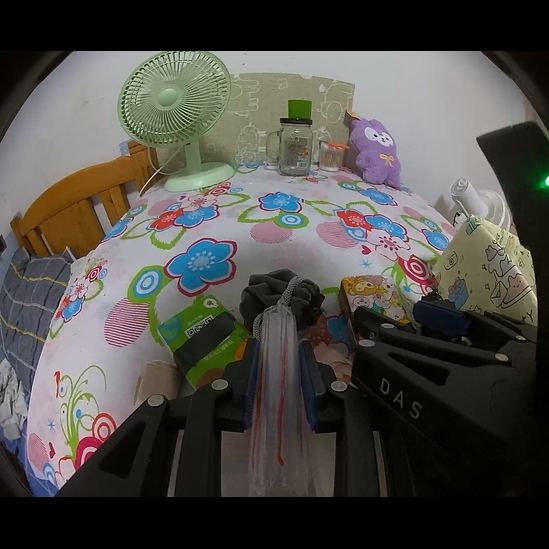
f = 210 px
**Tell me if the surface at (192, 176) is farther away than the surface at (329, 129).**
No

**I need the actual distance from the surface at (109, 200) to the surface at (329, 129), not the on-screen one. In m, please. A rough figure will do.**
0.72 m

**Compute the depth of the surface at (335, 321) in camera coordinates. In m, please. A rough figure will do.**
0.18 m

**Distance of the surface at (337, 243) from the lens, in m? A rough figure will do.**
0.25 m

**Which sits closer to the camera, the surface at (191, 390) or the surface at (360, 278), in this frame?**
The surface at (191, 390)

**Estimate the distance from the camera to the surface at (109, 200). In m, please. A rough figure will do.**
0.48 m

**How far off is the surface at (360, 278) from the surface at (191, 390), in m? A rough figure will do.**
0.16 m

